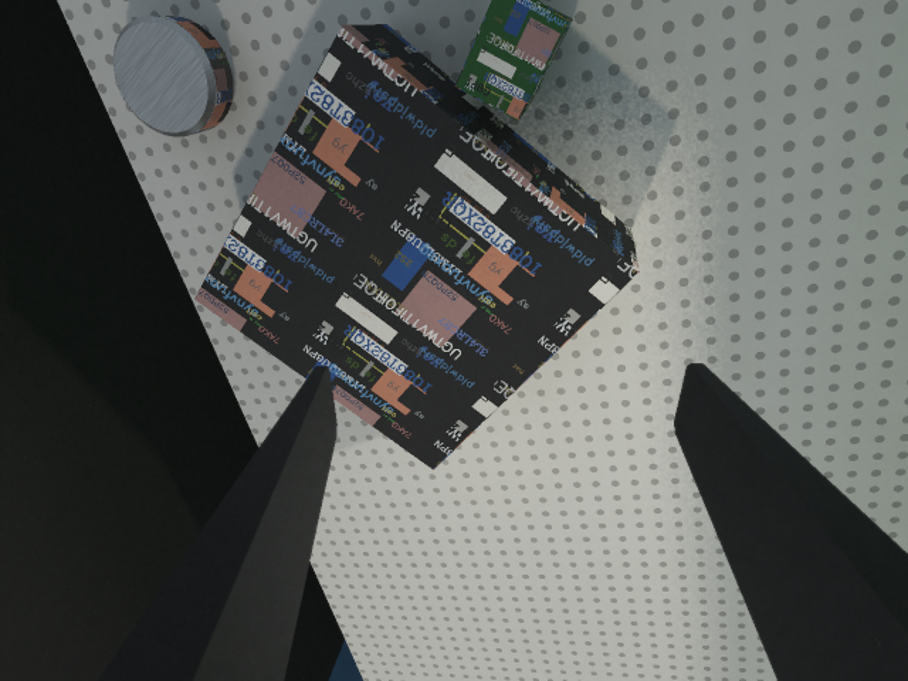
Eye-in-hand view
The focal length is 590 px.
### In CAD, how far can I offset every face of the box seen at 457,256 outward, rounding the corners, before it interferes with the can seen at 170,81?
7.2 cm

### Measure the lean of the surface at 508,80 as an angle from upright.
90°

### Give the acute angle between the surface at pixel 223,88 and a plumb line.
0°

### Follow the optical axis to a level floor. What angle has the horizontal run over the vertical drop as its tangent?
30°

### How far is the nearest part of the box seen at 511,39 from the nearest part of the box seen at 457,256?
1.5 cm

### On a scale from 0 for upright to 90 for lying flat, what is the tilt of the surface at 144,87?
90°

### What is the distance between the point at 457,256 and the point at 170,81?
26.0 cm

